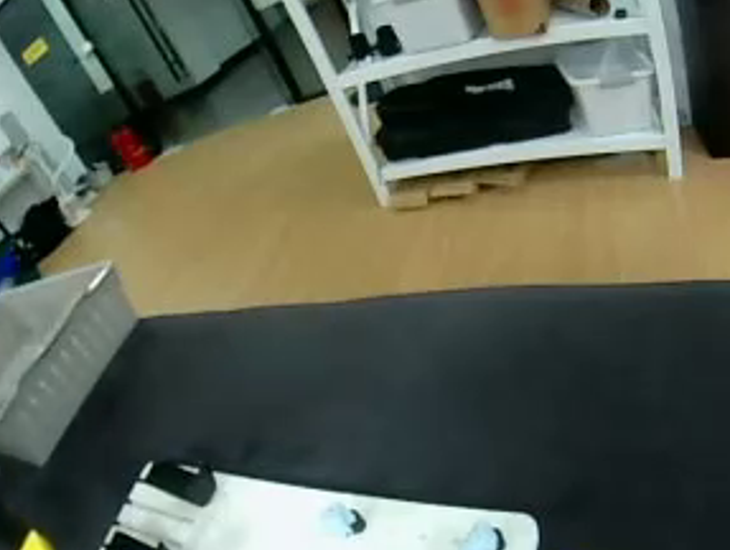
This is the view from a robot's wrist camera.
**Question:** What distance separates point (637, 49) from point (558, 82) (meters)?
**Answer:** 0.33 meters

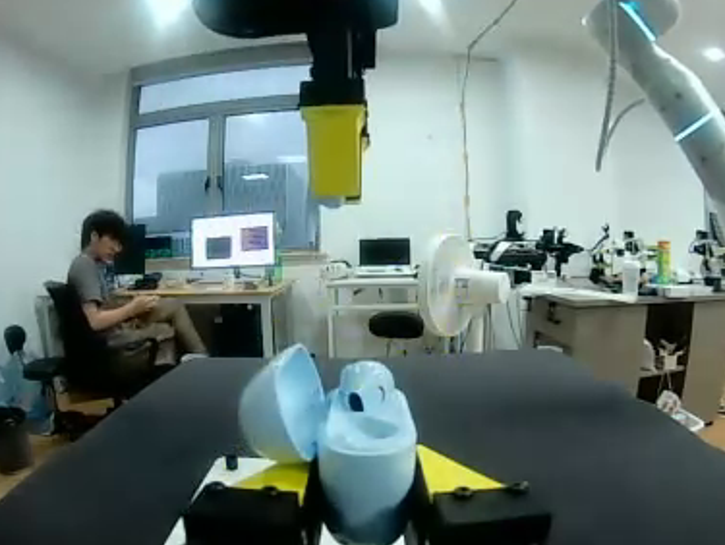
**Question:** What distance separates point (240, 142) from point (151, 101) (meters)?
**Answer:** 0.98 meters

